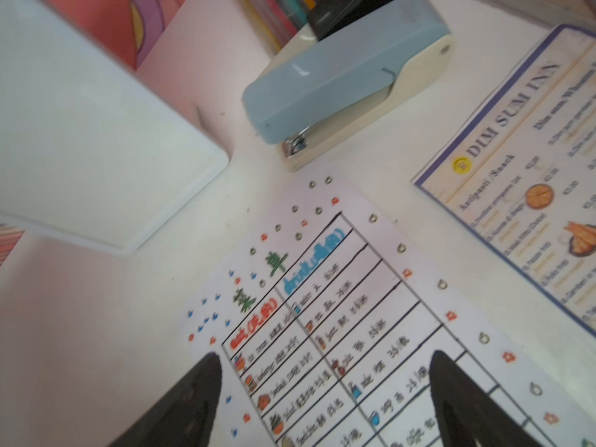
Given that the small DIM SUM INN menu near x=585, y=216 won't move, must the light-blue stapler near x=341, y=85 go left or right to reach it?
right
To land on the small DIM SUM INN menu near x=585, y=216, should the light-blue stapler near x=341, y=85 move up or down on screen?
down
